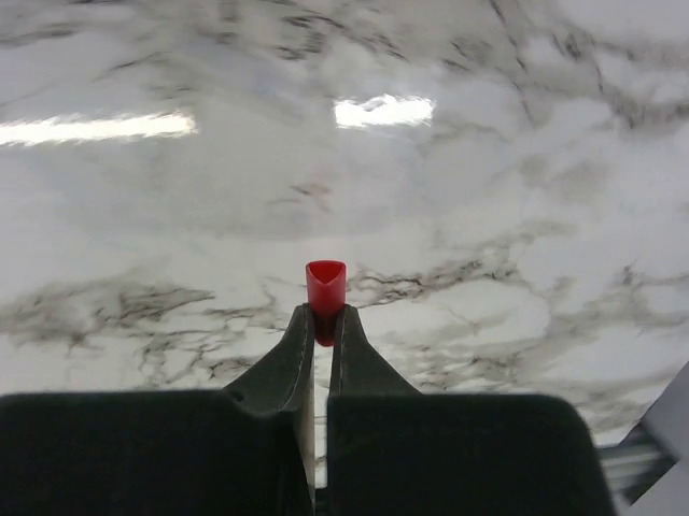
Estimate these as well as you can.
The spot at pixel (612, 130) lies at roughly 0.163 m from the camera.
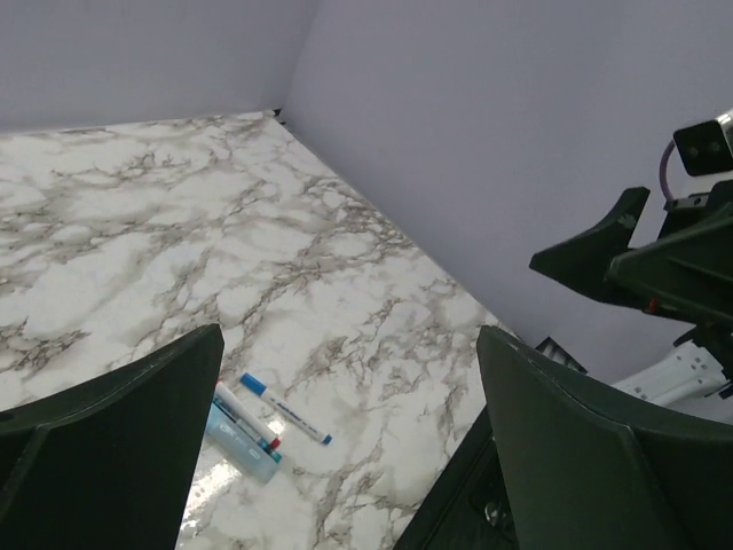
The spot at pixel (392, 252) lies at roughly 0.810 m from the camera.
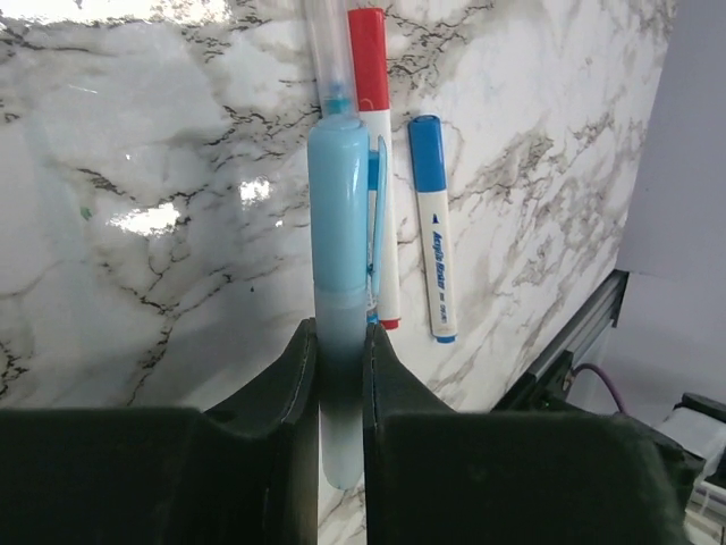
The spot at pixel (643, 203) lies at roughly 0.588 m from the camera.
